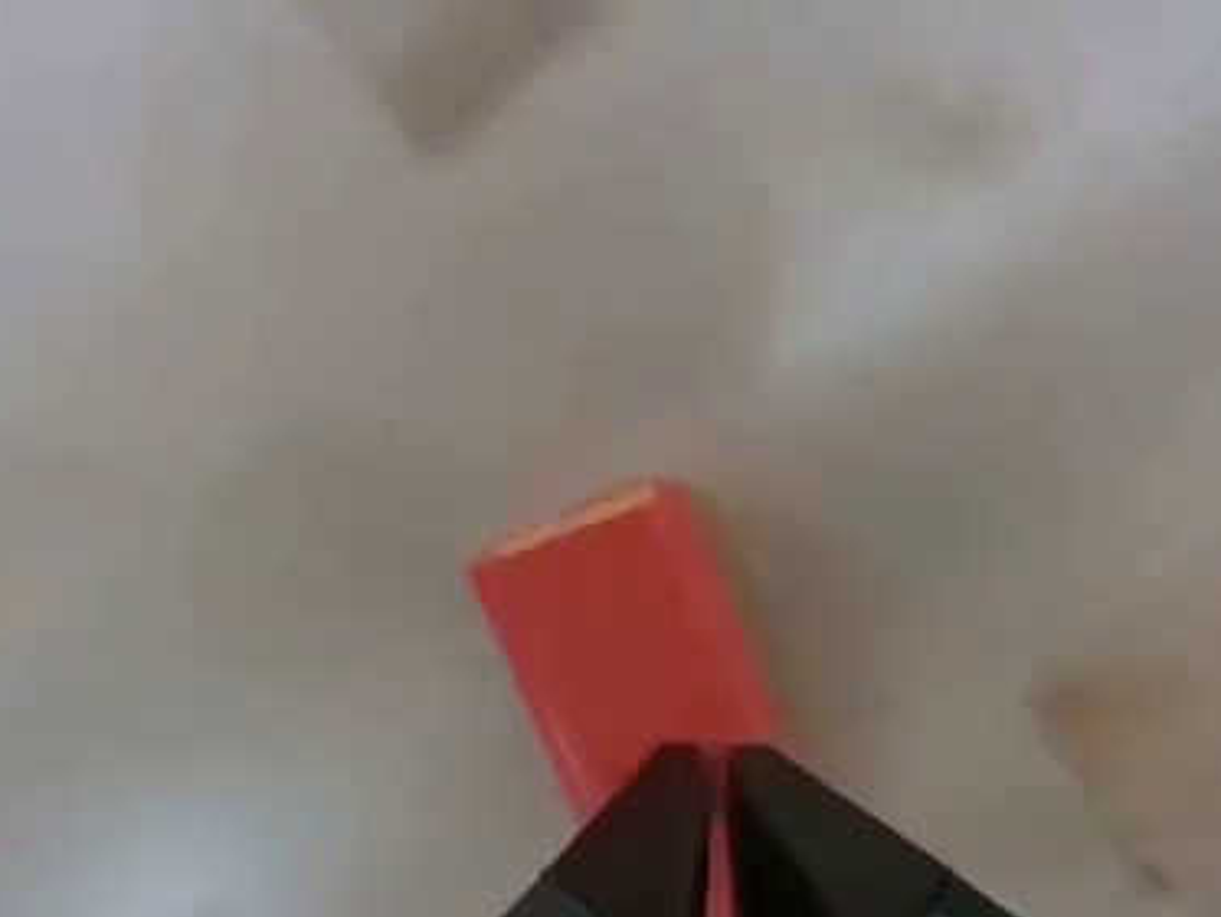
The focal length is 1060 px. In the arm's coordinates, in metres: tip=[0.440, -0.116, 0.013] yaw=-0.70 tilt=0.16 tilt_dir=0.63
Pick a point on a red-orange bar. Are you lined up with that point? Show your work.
Red-orange bar: at (620, 640)
Spot straight below the gripper: (699, 723)
Error right in the picture ≈ -0.010 m
Error up in the picture ≈ 0.014 m
Picture right, in the arm's axes = (cos(yaw), sin(yaw)) = (cos(-0.70), sin(-0.70)) = (0.765, -0.644)
Picture up, in the arm's axes = (-sin(yaw), cos(yaw)) = (0.644, 0.765)
Move = error right × picture right + error up × picture up = -0.010 × (0.765, -0.644) + 0.014 × (0.644, 0.765) = (0.001, 0.017) m
New position = tip + move = (0.440, -0.116) + (0.001, 0.017) = (0.441, -0.099) m
Distance to move = √(0.001² + 0.017²) = 0.017 m
Lined up (within 0.02 m)? 0.017 < 0.02, so yes
